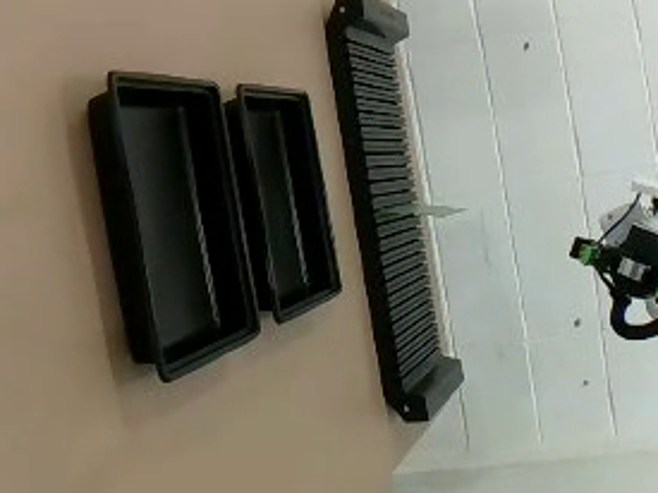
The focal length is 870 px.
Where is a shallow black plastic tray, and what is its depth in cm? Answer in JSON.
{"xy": [159, 128], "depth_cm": 57.2}
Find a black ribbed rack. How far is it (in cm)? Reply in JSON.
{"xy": [419, 379], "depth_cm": 101.1}
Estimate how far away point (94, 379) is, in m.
0.483
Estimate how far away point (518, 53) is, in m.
2.043
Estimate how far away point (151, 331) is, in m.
0.516
